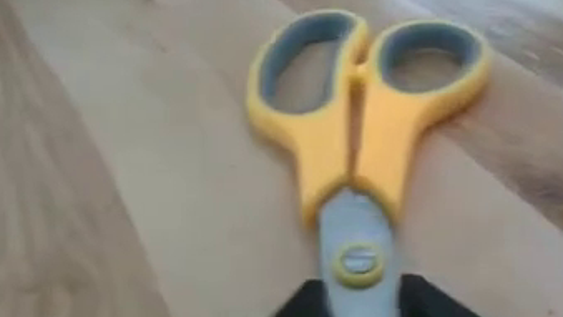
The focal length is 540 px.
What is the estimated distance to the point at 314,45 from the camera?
0.675 ft

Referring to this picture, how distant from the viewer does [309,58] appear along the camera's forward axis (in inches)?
7.86

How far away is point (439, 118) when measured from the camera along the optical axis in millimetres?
164

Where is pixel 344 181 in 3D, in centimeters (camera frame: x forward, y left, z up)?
(13.7, -1.6, -0.6)

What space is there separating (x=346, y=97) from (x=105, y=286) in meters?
0.086

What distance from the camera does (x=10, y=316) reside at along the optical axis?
13.1 cm

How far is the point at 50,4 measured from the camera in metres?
0.263

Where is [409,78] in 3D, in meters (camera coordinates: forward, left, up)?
(0.185, -0.044, 0.027)

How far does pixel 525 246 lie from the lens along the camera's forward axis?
0.130 m

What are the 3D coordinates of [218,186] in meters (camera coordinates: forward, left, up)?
(0.159, 0.018, -0.009)

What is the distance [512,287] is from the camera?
0.121m

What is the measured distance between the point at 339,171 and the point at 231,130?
53 millimetres

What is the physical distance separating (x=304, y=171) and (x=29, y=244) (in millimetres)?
77

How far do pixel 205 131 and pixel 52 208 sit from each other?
2.04 inches

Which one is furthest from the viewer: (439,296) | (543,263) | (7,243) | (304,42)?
(304,42)

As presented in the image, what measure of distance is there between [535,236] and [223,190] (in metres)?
0.085

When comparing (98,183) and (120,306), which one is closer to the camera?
(120,306)

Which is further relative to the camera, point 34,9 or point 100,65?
point 34,9

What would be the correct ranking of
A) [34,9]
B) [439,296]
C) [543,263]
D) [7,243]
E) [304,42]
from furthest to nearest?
[34,9], [304,42], [7,243], [543,263], [439,296]

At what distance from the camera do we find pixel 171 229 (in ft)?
0.481

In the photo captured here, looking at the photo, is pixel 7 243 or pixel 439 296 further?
pixel 7 243

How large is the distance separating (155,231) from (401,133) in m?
0.072

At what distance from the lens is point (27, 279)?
0.455 ft
